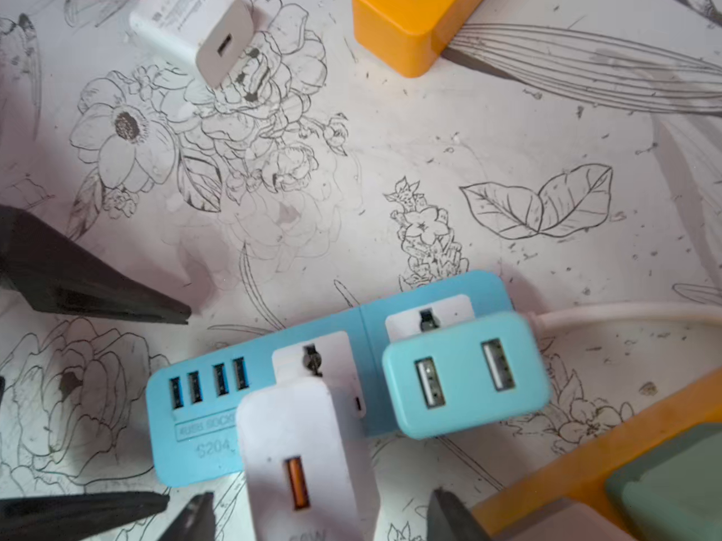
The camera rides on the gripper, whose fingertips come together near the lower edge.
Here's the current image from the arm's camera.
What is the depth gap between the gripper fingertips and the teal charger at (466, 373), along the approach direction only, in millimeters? about 19 millimeters
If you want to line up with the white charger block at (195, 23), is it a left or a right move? left
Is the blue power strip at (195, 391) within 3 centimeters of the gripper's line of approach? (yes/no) no
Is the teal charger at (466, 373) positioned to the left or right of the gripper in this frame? right
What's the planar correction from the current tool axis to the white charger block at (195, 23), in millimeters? left 74 millimeters; up 126 millimeters
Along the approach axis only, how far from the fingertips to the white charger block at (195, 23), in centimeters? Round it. about 19 centimeters
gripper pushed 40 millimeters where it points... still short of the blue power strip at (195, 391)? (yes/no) yes
